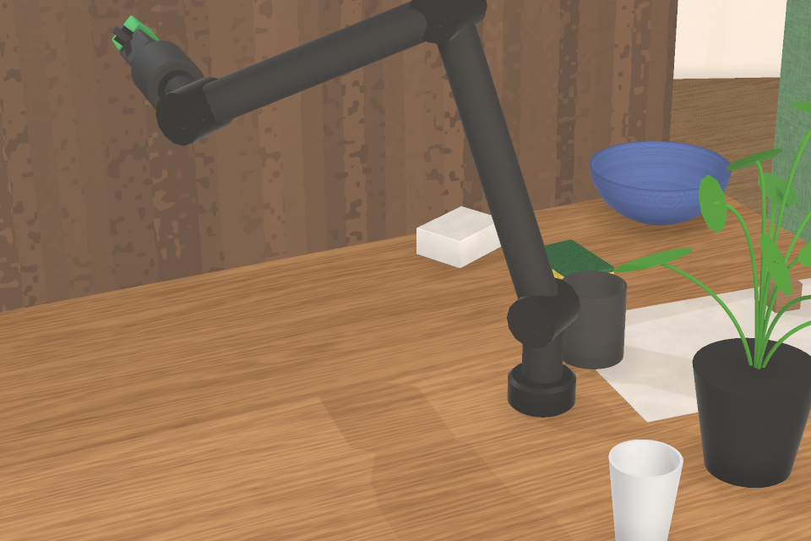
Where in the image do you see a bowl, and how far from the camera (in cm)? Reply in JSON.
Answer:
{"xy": [655, 175], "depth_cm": 230.1}

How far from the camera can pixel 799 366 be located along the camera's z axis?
5.223 ft

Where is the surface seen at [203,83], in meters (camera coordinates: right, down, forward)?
(-0.210, -0.194, 1.667)

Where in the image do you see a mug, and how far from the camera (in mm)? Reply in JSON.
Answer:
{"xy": [596, 320], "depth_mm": 1802}

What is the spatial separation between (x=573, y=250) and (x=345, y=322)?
1.025 feet

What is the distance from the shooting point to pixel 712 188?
1520 millimetres

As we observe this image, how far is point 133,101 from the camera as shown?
2.057m

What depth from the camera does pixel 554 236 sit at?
2.176m

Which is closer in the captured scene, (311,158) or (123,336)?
(123,336)

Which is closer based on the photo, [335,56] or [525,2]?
[335,56]

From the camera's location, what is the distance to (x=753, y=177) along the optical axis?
414.9 cm

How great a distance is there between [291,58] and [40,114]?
0.506 m

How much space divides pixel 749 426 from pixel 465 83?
445 mm

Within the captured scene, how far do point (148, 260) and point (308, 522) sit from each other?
0.699m

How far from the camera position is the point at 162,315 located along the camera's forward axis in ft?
6.456

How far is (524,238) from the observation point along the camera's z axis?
1675mm

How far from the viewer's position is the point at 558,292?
170.4 cm

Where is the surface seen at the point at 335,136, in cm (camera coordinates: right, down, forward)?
(-9.5, -18.3, 219.8)

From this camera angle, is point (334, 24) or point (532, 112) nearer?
point (334, 24)
